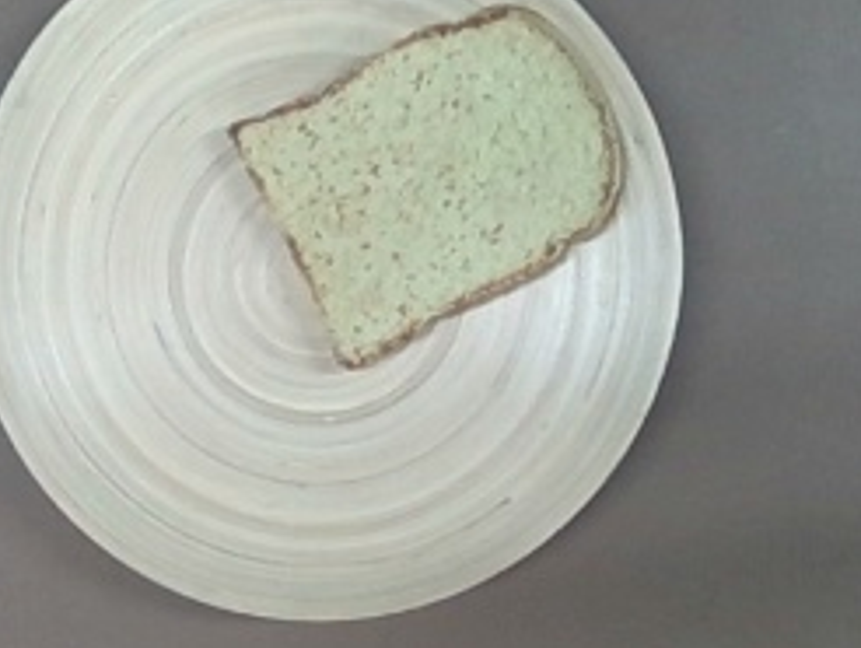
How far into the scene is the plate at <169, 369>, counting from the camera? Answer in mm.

605 mm.

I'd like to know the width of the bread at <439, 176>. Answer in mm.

About 141 mm.

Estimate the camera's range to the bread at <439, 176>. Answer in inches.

I'd estimate 22.3 in.

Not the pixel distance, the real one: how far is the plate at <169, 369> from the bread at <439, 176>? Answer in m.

Somewhere around 0.143 m.

